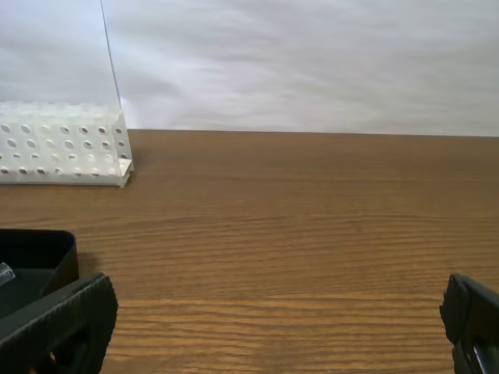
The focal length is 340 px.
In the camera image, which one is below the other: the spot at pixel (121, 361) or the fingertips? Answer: the spot at pixel (121, 361)
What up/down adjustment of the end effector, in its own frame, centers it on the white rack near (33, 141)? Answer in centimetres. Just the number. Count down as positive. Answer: 7.1
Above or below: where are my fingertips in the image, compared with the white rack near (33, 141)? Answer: below
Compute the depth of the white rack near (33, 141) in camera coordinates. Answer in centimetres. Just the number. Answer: 41.5
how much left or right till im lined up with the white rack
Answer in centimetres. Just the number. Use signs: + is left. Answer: 30.6
